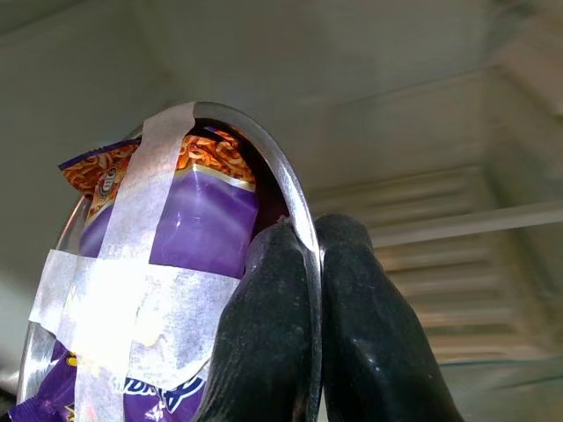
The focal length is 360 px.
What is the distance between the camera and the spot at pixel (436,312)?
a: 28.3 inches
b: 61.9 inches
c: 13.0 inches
c
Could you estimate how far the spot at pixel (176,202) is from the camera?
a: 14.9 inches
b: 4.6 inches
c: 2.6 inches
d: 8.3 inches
b
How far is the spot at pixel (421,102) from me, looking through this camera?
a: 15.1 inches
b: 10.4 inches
a
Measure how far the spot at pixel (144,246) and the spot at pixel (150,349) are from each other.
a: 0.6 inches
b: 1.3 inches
b
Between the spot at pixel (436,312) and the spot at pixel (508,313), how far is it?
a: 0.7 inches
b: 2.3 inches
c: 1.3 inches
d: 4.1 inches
b
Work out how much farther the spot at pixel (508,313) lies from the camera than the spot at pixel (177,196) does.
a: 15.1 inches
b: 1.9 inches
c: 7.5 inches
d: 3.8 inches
c
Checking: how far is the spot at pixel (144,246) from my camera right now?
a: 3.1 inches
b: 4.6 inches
b
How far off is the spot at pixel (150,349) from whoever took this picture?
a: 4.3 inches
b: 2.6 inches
a
